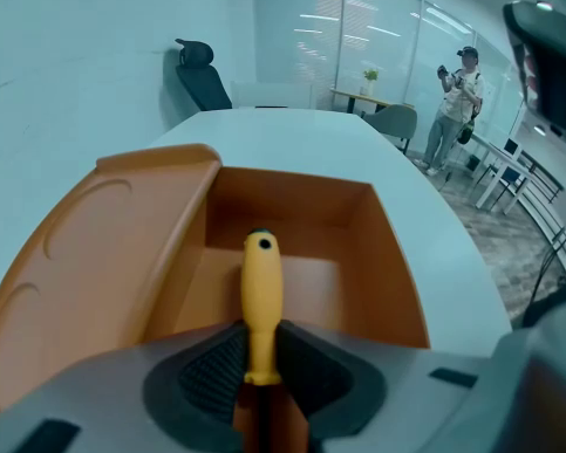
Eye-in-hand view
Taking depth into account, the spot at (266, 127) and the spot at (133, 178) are 37cm apart.
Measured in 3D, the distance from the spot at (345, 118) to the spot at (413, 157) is 283cm.
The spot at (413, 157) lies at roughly 247cm from the camera.
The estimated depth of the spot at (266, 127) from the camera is 41cm.
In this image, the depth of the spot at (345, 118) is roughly 52cm.
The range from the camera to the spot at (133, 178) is 11cm.
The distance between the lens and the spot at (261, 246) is 11cm.
